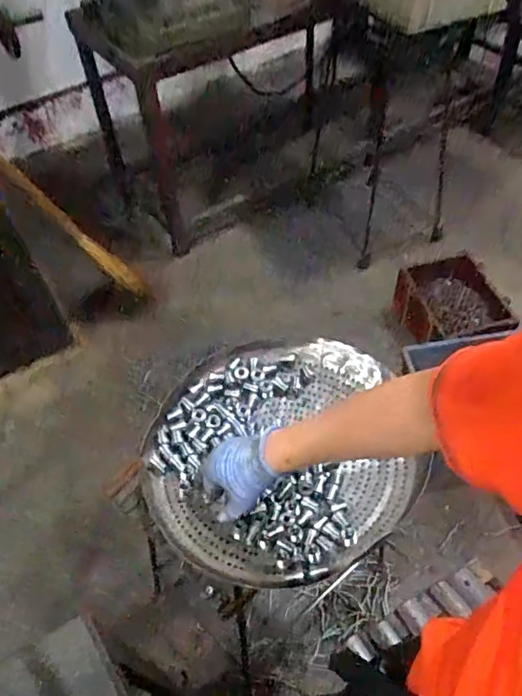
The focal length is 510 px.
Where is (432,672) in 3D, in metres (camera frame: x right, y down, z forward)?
(0.164, 0.311, 0.408)

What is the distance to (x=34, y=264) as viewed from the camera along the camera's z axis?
1609 mm

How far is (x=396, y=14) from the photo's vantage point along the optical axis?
4.454 ft

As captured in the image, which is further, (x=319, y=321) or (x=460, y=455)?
(x=319, y=321)

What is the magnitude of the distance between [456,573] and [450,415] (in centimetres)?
40.1

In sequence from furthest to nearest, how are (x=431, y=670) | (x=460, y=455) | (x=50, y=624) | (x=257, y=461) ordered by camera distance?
(x=50, y=624)
(x=257, y=461)
(x=431, y=670)
(x=460, y=455)

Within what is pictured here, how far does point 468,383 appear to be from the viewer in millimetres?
335

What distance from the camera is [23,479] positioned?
1412 millimetres

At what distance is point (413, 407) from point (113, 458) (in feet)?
4.207

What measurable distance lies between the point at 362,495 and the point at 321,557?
0.374 ft

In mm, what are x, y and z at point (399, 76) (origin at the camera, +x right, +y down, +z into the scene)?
(354, -617, 1504)

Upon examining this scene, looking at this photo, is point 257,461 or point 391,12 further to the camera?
point 391,12

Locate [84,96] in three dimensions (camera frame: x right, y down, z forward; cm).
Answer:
(-76.6, -99.4, 265.0)

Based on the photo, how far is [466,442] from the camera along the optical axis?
1.101ft

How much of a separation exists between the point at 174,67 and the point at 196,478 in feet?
5.224

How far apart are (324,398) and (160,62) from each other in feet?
4.889

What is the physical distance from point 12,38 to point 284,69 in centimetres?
116.6

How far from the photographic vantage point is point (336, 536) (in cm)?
60.2

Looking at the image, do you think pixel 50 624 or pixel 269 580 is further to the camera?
pixel 50 624

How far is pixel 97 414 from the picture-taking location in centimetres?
162.4

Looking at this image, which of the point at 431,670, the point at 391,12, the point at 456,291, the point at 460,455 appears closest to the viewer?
the point at 460,455

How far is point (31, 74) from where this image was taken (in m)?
2.530

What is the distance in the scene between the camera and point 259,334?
1993 mm
